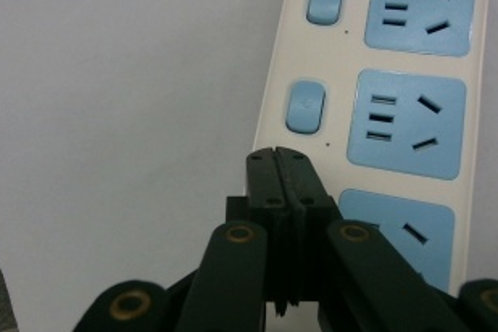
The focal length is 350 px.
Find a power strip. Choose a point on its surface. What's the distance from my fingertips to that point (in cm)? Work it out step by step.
Where the fingertips would meet: pixel (278, 173), depth ≈ 11.2 cm
Power strip: pixel (373, 86), depth ≈ 11.8 cm
Ahead = object depth - fingertip depth = 11.8 - 11.2 = 0.6 cm
Right of the fingertips ≈ 3.3 cm
Down from the fingertips ≈ -2.9 cm
Straight-line distance = sqrt(ahead^2 + right^2 + down^2) = sqrt(0.6^2 + 3.3^2 + (-2.9)^2) = 4.4 cm
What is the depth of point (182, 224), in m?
0.150
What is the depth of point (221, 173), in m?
0.152
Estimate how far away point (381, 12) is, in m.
0.124
